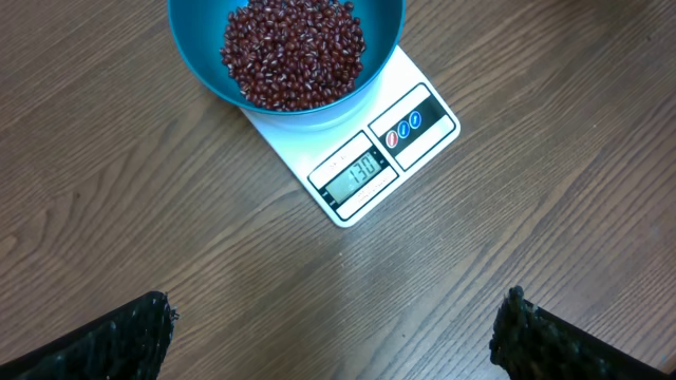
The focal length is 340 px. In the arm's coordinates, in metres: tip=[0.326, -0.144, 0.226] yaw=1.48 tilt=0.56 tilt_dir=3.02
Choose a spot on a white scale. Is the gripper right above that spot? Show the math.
White scale: pixel (355, 147)
Spot straight below the gripper: (332, 252)
Gap right in the picture ≈ 0.019 m
Gap up in the picture ≈ 0.097 m
Picture right, in the arm's axes = (cos(yaw), sin(yaw)) = (cos(1.48), sin(1.48)) = (0.091, 0.996)
Picture up, in the arm's axes = (-sin(yaw), cos(yaw)) = (-0.996, 0.091)
Move = gap right × picture right + gap up × picture up = 0.019 × (0.091, 0.996) + 0.097 × (-0.996, 0.091) = (-0.095, 0.028) m
New position = tip + move = (0.326, -0.144) + (-0.095, 0.028) = (0.231, -0.116) m
Length of the move = √((-0.095)² + 0.028²) = 0.099 m
Lined up (within 0.02 m)? 0.099 ≥ 0.02, so no
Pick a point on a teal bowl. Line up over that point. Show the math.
Teal bowl: pixel (198, 16)
Spot straight below the gripper: (332, 252)
Gap right in the picture ≈ -0.106 m
Gap up in the picture ≈ 0.183 m
Picture right, in the arm's axes = (cos(yaw), sin(yaw)) = (cos(1.48), sin(1.48)) = (0.091, 0.996)
Picture up, in the arm's axes = (-sin(yaw), cos(yaw)) = (-0.996, 0.091)
Move = gap right × picture right + gap up × picture up = -0.106 × (0.091, 0.996) + 0.183 × (-0.996, 0.091) = (-0.192, -0.089) m
New position = tip + move = (0.326, -0.144) + (-0.192, -0.089) = (0.134, -0.233) m
Length of the move = √((-0.192)² + (-0.089)²) = 0.212 m
Already lined up (within 0.02 m)? 0.212 ≥ 0.02, so no
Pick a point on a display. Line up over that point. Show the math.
Display: pixel (362, 170)
Spot straight below the gripper: (332, 252)
Gap right in the picture ≈ 0.027 m
Gap up in the picture ≈ 0.077 m
Picture right, in the arm's axes = (cos(yaw), sin(yaw)) = (cos(1.48), sin(1.48)) = (0.091, 0.996)
Picture up, in the arm's axes = (-sin(yaw), cos(yaw)) = (-0.996, 0.091)
Move = gap right × picture right + gap up × picture up = 0.027 × (0.091, 0.996) + 0.077 × (-0.996, 0.091) = (-0.074, 0.034) m
New position = tip + move = (0.326, -0.144) + (-0.074, 0.034) = (0.252, -0.110) m
Length of the move = √((-0.074)² + 0.034²) = 0.081 m
Already lined up (within 0.02 m)? 0.081 ≥ 0.02, so no
